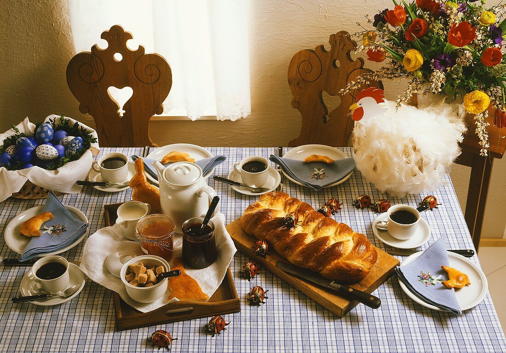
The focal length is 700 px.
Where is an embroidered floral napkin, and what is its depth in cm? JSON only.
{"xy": [315, 170], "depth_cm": 193.7}
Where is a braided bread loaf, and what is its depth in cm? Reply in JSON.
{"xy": [310, 238], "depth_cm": 161.4}
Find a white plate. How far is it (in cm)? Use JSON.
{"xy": [461, 293], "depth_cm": 154.3}
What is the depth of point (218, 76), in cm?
234.0
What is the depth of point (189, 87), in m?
2.361
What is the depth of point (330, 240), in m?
1.587
